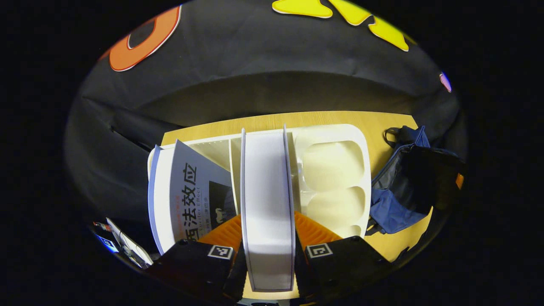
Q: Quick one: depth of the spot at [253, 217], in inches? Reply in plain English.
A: The camera is separated from the spot at [253, 217] by 3.8 inches.
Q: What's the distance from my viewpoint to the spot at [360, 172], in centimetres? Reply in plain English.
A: The spot at [360, 172] appears at a camera distance of 15.6 centimetres.
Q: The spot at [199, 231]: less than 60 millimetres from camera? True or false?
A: False.
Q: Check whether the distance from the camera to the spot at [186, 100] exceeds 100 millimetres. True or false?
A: True.
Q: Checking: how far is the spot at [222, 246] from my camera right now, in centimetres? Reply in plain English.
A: The range from the camera to the spot at [222, 246] is 6.4 centimetres.
